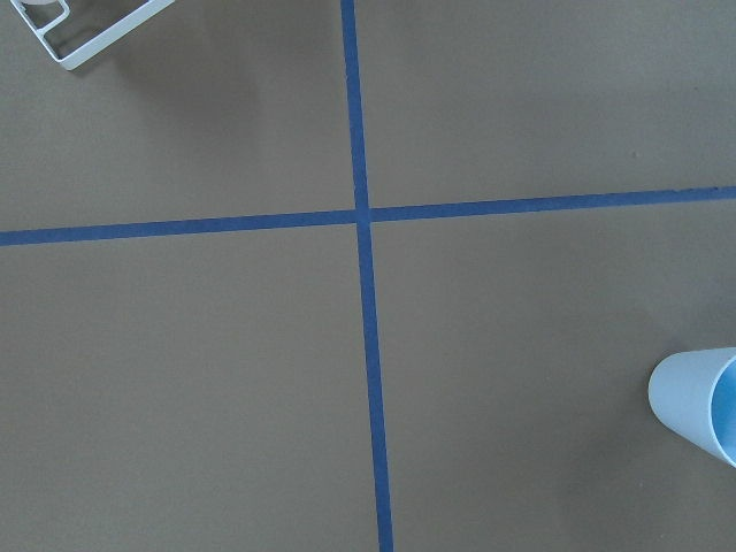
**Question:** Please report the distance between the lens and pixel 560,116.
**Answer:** 396 mm.

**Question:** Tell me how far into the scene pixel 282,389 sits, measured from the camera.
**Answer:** 379 mm.

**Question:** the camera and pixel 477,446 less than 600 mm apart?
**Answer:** Yes.

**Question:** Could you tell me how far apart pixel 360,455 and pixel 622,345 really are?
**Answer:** 206 mm.

